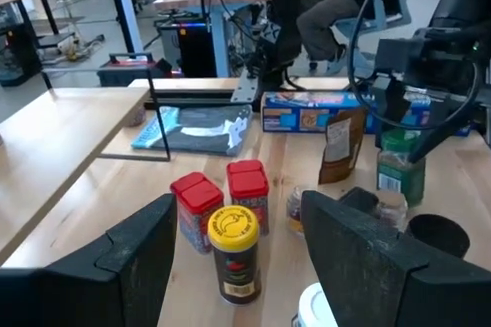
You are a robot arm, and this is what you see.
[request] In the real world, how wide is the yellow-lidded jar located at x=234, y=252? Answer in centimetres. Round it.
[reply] It measures about 4 cm.
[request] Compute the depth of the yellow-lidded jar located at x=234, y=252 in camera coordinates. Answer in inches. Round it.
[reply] It's about 12 in away.
